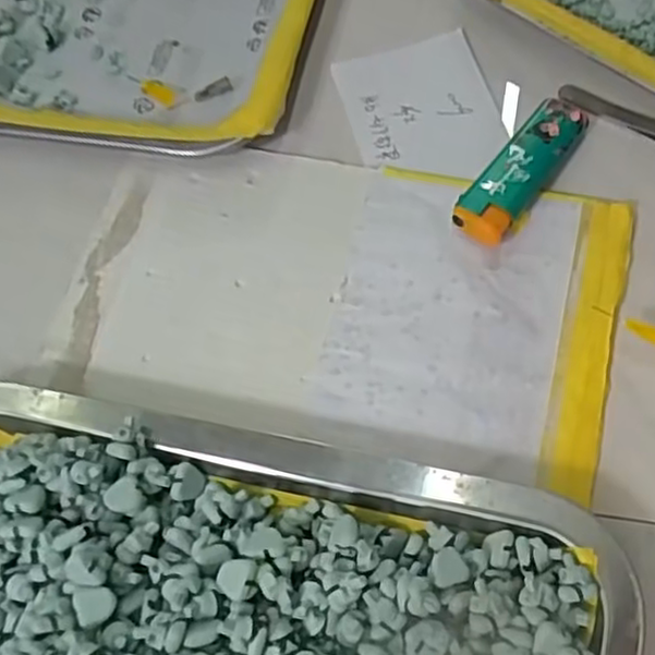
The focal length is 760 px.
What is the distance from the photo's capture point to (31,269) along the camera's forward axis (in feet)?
1.111

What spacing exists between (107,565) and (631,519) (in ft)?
0.566

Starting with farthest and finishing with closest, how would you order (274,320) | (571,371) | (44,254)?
(44,254)
(274,320)
(571,371)

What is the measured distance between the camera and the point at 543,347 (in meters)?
0.281

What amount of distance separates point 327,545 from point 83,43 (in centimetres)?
27.8

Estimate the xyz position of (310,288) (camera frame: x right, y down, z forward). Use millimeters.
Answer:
(-6, -15, 310)

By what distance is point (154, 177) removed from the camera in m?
0.347

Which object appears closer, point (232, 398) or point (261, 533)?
point (261, 533)

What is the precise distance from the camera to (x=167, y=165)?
34.7cm

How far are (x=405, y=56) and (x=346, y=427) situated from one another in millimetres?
183

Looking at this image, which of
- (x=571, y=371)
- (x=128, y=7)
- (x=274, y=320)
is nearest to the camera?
(x=571, y=371)

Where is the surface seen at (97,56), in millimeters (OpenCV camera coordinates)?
(-106, -128, 389)

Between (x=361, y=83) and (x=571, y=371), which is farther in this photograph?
(x=361, y=83)

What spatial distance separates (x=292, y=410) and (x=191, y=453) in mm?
40

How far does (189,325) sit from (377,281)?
76 mm

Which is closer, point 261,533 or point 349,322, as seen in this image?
point 261,533

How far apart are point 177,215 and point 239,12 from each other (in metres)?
0.118

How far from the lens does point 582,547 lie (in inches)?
9.18

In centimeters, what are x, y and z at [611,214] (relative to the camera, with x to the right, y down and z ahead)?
(11.7, -4.6, 30.3)

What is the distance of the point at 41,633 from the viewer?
237mm

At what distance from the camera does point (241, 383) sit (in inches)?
11.68

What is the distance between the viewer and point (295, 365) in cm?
29.6

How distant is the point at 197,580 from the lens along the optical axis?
0.237 metres
